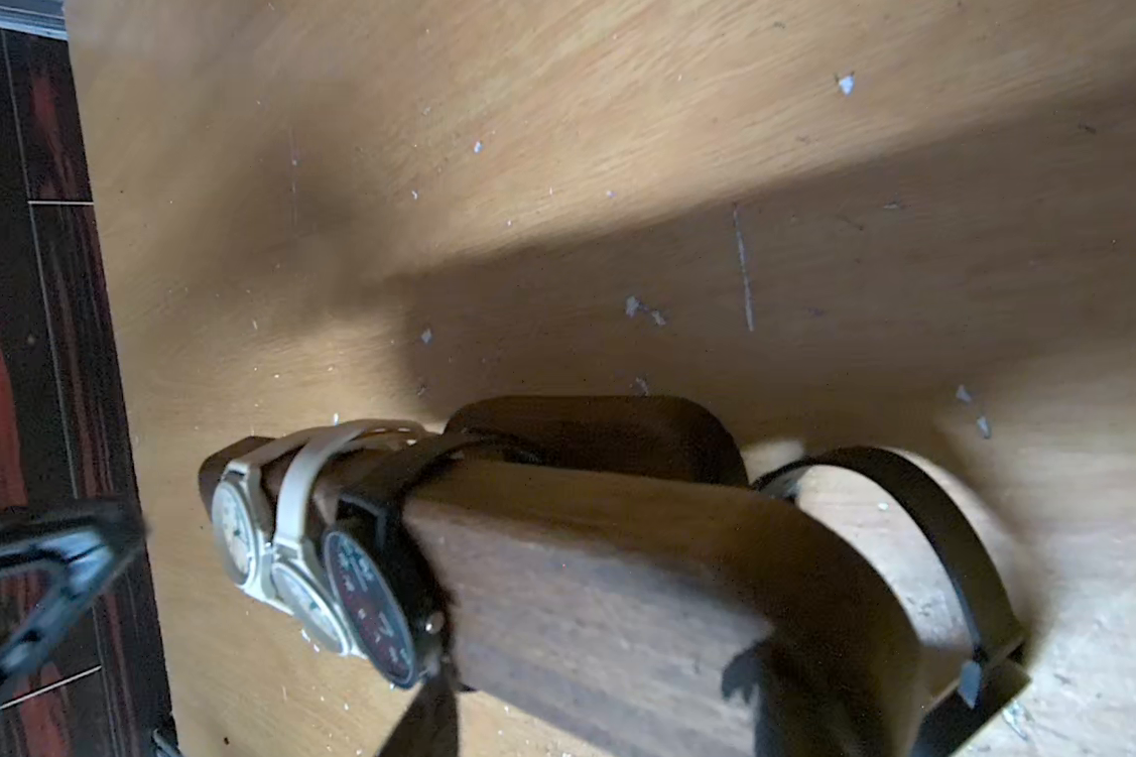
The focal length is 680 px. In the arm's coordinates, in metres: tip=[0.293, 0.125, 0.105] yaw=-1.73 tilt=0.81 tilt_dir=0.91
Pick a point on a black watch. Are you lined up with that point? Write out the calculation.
Black watch: pixel (378, 570)
Where the gripper would land if it went straight down: (639, 675)
Gap right in the image ≈ -0.063 m
Gap up in the image ≈ -0.003 m
Image right, in the arm's axes = (cos(yaw), sin(yaw)) = (cos(-1.73), sin(-1.73)) = (-0.159, -0.987)
Image up, in the arm's axes = (-sin(yaw), cos(yaw)) = (0.987, -0.159)
Move = gap right × image right + gap up × image up = -0.063 × (-0.159, -0.987) + (-0.003) × (0.987, -0.159) = (0.007, 0.063) m
Goal = tip + move = (0.293, 0.125) + (0.007, 0.063) = (0.300, 0.188) m
Distance to move = √(0.007² + 0.063²) = 0.063 m
Lined up (within 0.02 m)? 0.063 ≥ 0.02, so no
